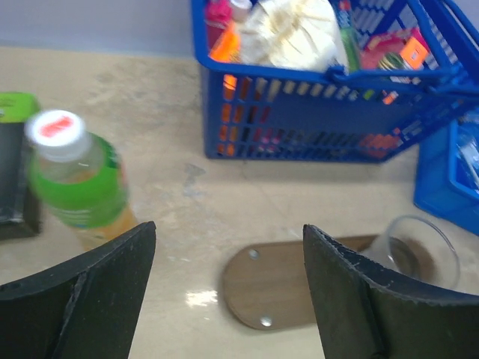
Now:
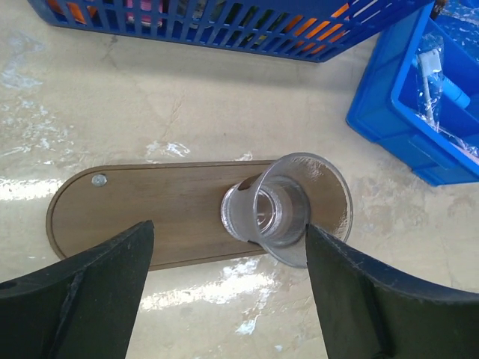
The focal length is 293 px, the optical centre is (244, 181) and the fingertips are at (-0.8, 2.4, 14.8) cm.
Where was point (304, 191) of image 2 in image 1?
[412, 251]
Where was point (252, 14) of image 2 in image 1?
[332, 137]
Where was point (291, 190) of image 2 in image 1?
[402, 250]
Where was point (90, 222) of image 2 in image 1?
[251, 286]
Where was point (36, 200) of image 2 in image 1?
[207, 273]
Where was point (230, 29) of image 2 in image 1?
[318, 148]
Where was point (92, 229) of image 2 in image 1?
[254, 292]
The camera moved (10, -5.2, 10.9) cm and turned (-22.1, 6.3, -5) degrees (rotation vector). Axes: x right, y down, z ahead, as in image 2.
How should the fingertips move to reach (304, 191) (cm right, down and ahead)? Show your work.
Match in image 1: (412, 251)
Lens distortion: small
With the camera's turn undone = (412, 251) rotated by (22.1, -6.3, 5) degrees = (367, 148)
Parallax in x = 367 - 304 = 63 px
Pixels from centre = 367 - 244 = 123 px
Depth = (focal length * move right - pixels from centre * move ahead) / parallax = (293 * 10 - 123 * 10.9) / 63 = (2930 - 1340.7) / 63 = 1589.3 / 63 = 25.2 cm
Right of the camera = (x - centre x) * depth / focal length = (304 - 244) * 25.2 / 293 = 5.2 cm
Down from the camera = (y - centre y) * depth / focal length = (191 - 181) * 25.2 / 293 = 0.9 cm
From the fingertips = (right, down, depth) - fingertips = (5.2, 0.9, 25.2) - (-0.8, 2.4, 14.8) = (6.0, -1.5, 10.4) cm
If I closed now, would that point be between the fingertips? no
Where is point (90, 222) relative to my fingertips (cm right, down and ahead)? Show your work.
Match in image 1: (251, 286)
Lens distortion: small
With the camera's turn undone = (251, 286) rotated by (22.1, -6.3, 5) degrees = (215, 168)
Parallax in x = 215 - 90 = 125 px
Pixels from centre = 215 - 244 = -29 px
Depth = (focal length * move right - pixels from centre * move ahead) / parallax = (293 * 10 - (-29) * 10.9) / 125 = (2930 - (-316.1)) / 125 = 3246.1 / 125 = 26.0 cm
Right of the camera = (x - centre x) * depth / focal length = (90 - 244) * 26.0 / 293 = -13.7 cm
Down from the camera = (y - centre y) * depth / focal length = (222 - 181) * 26.0 / 293 = 3.6 cm
From the fingertips = (right, down, depth) - fingertips = (-13.7, 3.6, 26.0) - (-0.8, 2.4, 14.8) = (-12.9, 1.2, 11.2) cm
If I closed now, would that point be between the fingertips? no
